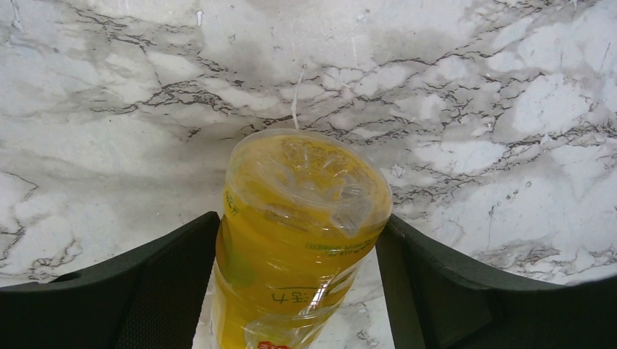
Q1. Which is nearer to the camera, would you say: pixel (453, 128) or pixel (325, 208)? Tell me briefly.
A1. That would be pixel (325, 208).

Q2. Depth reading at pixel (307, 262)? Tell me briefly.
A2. Estimated at 11.7 centimetres.

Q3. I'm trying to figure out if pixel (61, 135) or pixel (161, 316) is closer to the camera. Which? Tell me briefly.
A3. Pixel (161, 316).

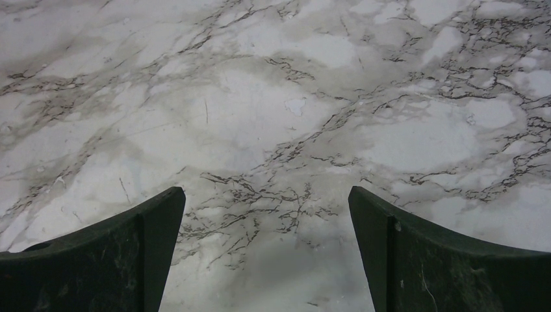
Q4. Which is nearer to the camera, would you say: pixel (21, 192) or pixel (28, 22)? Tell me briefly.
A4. That would be pixel (21, 192).

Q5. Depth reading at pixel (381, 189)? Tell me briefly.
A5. Estimated at 19.2 centimetres.

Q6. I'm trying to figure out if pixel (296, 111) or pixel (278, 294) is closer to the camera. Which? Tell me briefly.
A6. Pixel (278, 294).

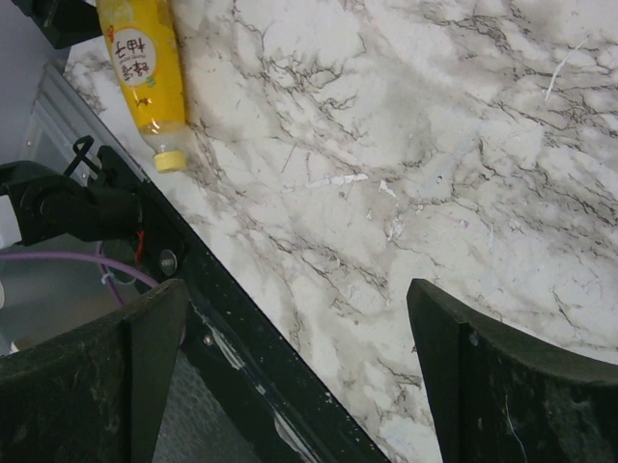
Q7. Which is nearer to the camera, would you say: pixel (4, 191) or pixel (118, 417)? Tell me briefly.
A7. That would be pixel (118, 417).

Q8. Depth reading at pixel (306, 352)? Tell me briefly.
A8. Estimated at 39.1 centimetres.

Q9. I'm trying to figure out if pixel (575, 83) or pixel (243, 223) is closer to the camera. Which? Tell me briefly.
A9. Pixel (575, 83).

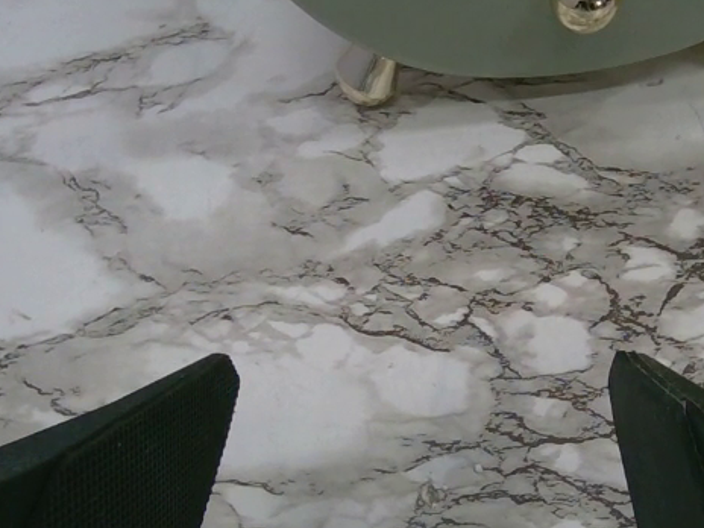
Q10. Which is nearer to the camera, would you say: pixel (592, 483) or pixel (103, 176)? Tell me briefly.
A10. That would be pixel (592, 483).

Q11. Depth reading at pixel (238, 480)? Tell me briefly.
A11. Estimated at 20.0 centimetres.

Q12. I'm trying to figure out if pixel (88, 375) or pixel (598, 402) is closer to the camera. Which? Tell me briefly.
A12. Pixel (598, 402).

